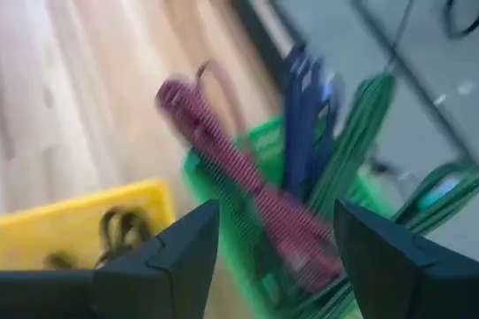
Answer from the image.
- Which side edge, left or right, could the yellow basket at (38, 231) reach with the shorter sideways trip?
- left
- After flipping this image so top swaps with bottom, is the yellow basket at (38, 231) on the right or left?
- left
